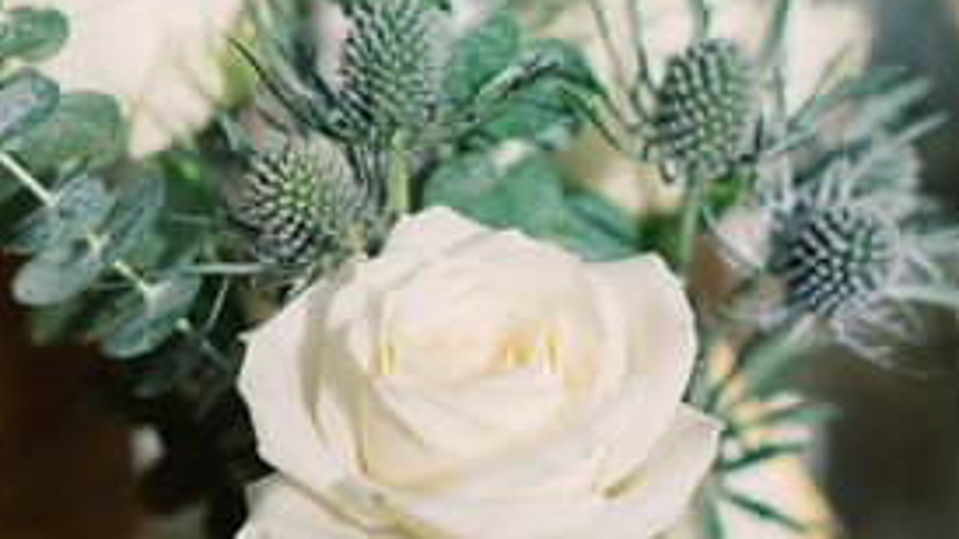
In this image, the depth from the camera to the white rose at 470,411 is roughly 0.637 m.
